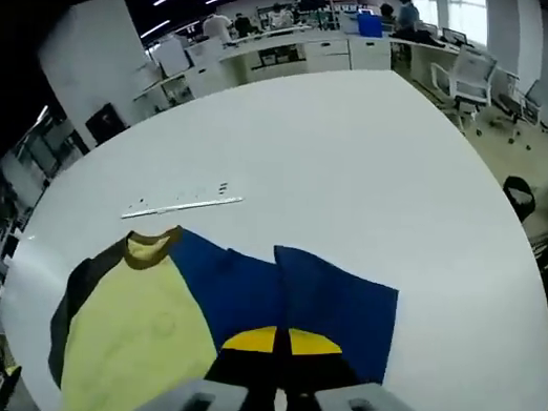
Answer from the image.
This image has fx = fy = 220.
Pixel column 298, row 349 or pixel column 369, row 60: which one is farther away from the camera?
Pixel column 369, row 60
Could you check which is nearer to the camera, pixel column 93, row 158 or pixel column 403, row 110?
Pixel column 403, row 110
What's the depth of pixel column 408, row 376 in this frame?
5.1 inches
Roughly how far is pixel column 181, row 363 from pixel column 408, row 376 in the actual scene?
9.3 inches
